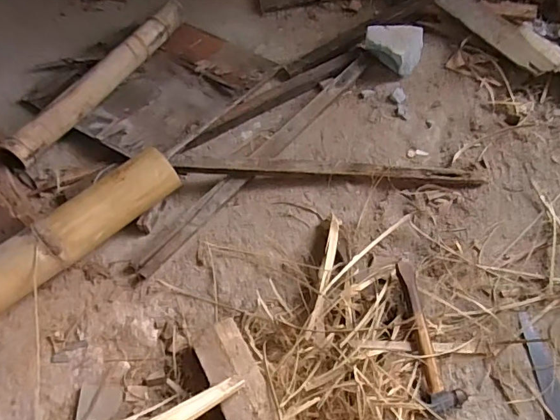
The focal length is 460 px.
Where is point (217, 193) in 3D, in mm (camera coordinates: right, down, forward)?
(-119, -31, 932)

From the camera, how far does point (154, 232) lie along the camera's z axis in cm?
92.7

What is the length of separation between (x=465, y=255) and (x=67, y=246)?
70.1 centimetres

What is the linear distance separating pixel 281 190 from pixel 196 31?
1.908 feet

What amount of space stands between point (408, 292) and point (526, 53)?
0.660 m

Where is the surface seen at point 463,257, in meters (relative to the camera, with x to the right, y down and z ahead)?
(0.343, 0.088, 0.829)

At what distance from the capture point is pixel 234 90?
108.9 centimetres

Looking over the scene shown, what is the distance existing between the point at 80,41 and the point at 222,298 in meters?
0.901

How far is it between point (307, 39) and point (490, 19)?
17.51 inches

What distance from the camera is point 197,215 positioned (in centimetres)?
90.9

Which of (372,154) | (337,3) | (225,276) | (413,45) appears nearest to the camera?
(225,276)

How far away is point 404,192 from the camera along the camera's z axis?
3.068ft

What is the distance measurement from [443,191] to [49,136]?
0.813 metres

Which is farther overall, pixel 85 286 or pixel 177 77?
pixel 177 77

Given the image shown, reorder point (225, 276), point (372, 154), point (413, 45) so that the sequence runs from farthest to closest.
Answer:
point (413, 45) → point (372, 154) → point (225, 276)

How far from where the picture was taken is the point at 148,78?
115.6 centimetres

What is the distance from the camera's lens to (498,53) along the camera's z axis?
3.487 ft

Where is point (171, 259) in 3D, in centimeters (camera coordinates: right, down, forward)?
(-19.8, 9.4, 88.3)

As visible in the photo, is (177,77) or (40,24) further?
(40,24)

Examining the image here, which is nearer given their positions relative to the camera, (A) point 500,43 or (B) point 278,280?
(B) point 278,280

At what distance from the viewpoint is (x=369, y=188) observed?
93.3cm

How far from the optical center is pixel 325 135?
1.014 m

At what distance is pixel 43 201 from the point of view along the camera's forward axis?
3.293 feet
